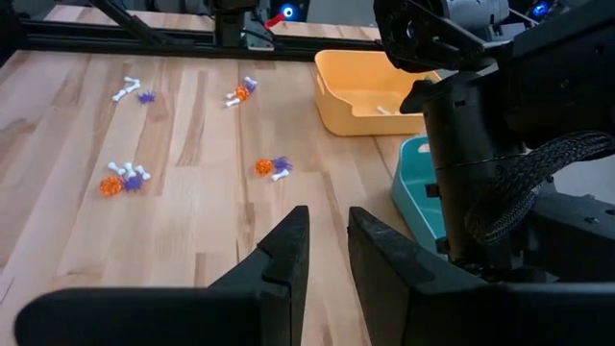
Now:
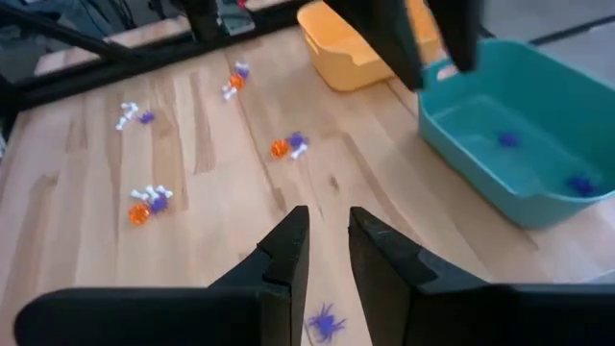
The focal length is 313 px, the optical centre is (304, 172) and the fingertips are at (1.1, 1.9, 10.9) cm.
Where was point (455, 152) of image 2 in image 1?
[415, 218]
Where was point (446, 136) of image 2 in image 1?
[412, 202]
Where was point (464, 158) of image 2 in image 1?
[421, 224]
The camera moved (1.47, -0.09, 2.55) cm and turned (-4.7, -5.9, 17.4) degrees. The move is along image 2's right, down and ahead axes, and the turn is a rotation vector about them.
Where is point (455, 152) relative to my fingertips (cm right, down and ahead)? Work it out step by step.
In image 1: (415, 218)
Lens distortion: small
Without the rotation = (415, 218) rotated by (4.7, 5.9, -17.4) degrees = (457, 152)
Disparity in x = 457 - 455 = 2 px, too small to triangulate
Depth ≈ 32.7 cm
Right of the camera = (x - centre x) × depth / focal length = (455 - 304) × 32.7 / 313 = 15.8 cm
Down from the camera = (y - centre y) × depth / focal length = (152 - 172) × 32.7 / 313 = -2.1 cm
Offset = (right, down, depth) - fingertips = (15.8, -2.1, 32.7) - (1.1, 1.9, 10.9) = (14.7, -4.0, 21.8) cm
Between the fingers? no
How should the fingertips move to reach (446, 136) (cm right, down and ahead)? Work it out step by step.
In image 1: (412, 202)
Lens distortion: small
Without the rotation = (412, 202) rotated by (4.7, 5.9, -17.4) degrees = (449, 137)
Disparity in x = 449 - 446 = 3 px, too small to triangulate
Depth ≈ 32.5 cm
Right of the camera ≈ 14.9 cm
Down from the camera ≈ -3.7 cm
Offset = (right, down, depth) - fingertips = (14.9, -3.7, 32.5) - (1.1, 1.9, 10.9) = (13.8, -5.6, 21.6) cm
Between the fingers? no
